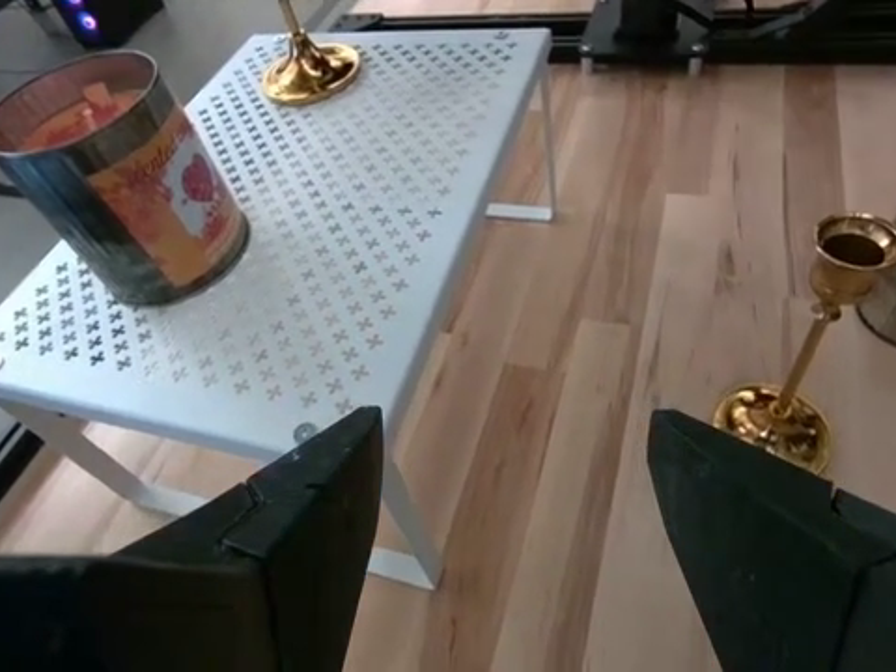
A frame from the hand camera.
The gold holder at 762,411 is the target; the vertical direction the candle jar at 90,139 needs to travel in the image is down.
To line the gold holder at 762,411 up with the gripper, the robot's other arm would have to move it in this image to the left.
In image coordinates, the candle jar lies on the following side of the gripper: left.
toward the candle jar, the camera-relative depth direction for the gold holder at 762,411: closer
